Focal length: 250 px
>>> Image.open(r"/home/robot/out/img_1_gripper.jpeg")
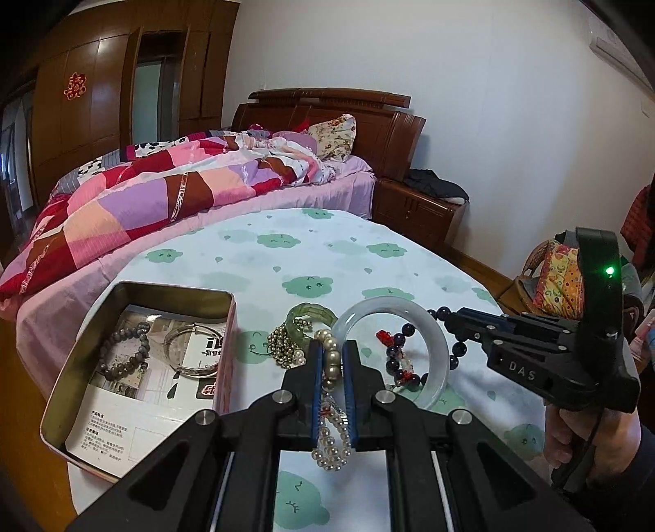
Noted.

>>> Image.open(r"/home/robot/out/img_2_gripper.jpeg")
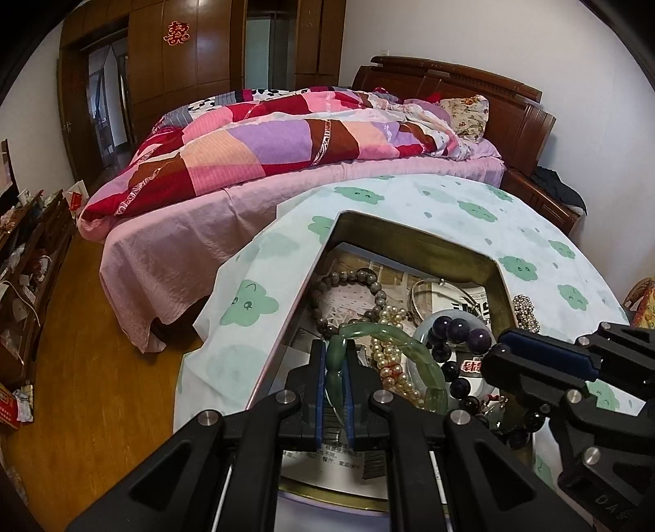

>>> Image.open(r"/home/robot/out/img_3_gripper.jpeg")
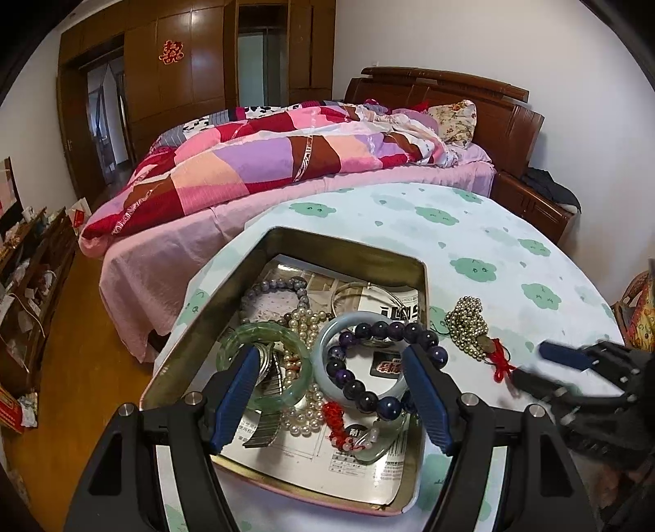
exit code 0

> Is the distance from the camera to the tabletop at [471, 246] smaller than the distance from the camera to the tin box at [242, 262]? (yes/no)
No.
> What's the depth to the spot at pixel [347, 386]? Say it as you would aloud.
Six inches.
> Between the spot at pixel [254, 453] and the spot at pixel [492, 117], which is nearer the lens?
The spot at pixel [254, 453].
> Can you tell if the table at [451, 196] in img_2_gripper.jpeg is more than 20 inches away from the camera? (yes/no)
No.
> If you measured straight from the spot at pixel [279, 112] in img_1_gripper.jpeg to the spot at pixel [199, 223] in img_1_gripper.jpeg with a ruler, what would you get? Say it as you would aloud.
Sixty-nine inches.
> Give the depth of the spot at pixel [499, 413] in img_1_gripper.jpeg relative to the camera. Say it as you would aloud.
Seven inches.
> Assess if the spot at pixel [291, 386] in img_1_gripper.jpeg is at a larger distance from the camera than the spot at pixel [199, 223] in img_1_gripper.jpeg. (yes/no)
No.
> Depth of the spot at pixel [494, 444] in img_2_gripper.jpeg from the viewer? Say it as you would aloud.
Two inches.
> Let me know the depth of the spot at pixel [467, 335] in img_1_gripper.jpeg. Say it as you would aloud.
Seven inches.
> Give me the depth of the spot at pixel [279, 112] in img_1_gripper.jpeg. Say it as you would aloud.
Seventy-four inches.
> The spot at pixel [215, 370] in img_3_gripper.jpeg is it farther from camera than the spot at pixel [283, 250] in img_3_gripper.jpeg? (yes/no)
No.
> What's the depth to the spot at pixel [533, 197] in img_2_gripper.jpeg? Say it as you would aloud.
Forty inches.
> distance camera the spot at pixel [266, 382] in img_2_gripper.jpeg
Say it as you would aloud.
Five inches.
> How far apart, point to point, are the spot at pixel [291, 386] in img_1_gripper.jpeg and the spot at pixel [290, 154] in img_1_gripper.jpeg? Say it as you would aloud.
Fifty-four inches.
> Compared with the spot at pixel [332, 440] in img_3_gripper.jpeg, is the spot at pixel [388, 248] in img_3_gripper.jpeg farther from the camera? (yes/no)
Yes.
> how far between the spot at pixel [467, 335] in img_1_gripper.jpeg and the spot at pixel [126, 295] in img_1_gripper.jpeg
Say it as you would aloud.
Fourteen inches.
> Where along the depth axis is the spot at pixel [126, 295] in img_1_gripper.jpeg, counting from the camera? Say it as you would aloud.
Eight inches.
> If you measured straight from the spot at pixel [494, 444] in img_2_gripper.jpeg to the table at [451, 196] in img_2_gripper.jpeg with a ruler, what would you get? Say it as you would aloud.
Fifteen inches.
